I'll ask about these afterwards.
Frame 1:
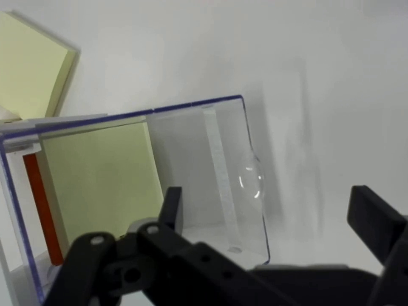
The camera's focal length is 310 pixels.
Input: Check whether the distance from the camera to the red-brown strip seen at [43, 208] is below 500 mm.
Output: Yes
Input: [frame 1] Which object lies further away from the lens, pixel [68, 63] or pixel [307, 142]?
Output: Pixel [68, 63]
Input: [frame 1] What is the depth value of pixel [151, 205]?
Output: ~238 mm
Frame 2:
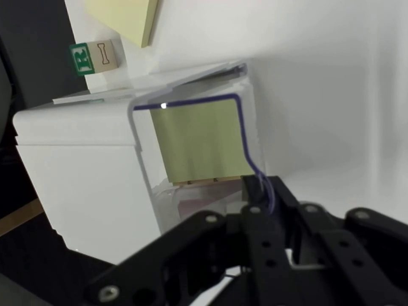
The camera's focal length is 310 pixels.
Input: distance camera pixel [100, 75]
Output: ~348 mm
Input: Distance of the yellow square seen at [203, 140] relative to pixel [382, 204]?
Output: ~141 mm
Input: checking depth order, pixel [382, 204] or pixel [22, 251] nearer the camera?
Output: Pixel [382, 204]
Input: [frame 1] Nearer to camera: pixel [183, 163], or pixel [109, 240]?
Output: Pixel [109, 240]
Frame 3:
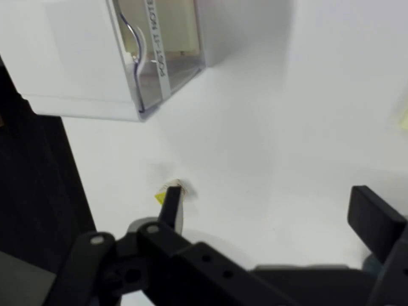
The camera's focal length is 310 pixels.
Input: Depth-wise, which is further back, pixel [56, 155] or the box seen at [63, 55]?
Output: Pixel [56, 155]
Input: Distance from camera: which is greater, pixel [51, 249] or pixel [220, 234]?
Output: Pixel [51, 249]
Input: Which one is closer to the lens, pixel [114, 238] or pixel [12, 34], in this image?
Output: Pixel [114, 238]
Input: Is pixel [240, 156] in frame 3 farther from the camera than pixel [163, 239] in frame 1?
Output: Yes
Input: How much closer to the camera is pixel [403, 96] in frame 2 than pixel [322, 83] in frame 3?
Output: 97 mm
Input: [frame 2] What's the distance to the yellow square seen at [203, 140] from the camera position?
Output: ~223 mm
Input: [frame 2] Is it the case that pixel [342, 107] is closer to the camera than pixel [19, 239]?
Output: Yes
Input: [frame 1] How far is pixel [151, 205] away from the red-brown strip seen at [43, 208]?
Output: ~73 mm
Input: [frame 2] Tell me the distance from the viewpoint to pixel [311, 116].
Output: ~233 mm
